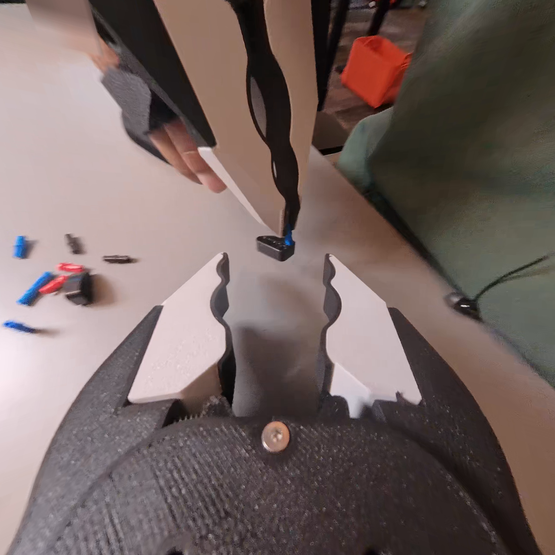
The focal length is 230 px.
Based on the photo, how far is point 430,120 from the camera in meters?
0.167

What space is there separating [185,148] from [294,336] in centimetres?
12.6

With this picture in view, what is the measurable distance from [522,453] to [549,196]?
0.525ft

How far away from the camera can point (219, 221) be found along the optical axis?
19.7 centimetres

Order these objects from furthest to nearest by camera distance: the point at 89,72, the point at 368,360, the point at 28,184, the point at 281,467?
the point at 89,72
the point at 28,184
the point at 368,360
the point at 281,467

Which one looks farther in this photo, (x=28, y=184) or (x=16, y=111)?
(x=16, y=111)

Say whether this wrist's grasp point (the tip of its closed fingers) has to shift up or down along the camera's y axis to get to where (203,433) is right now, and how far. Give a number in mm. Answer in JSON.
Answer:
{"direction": "down", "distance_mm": 48}

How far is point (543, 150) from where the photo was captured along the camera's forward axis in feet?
0.417

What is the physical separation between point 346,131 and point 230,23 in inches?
16.44

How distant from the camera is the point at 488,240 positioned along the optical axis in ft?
0.514

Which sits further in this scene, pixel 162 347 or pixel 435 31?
pixel 435 31

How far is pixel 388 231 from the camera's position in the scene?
22.2 cm

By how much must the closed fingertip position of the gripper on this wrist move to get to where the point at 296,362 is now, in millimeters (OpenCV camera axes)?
(13, 71, 2)

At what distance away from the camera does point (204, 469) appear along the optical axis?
45mm

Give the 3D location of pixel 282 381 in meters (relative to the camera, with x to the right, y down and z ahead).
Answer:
(0.003, 0.066, 0.148)

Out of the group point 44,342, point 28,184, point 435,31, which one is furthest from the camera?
point 28,184

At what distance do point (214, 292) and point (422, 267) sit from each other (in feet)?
0.627

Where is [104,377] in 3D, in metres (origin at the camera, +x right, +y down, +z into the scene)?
(-0.049, 0.028, 0.065)

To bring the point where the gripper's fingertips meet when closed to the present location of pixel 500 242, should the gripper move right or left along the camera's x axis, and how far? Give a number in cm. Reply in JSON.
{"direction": "right", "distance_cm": 14.6}

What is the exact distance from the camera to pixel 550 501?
5.49 inches

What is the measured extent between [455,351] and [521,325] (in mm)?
42

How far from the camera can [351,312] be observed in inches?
3.52

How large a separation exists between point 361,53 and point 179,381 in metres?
2.426

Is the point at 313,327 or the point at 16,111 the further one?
the point at 16,111

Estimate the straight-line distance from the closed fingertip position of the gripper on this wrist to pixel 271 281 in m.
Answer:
0.032

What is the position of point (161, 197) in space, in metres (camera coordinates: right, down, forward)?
(-0.099, -0.068, 0.199)

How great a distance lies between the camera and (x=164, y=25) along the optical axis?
0.211ft
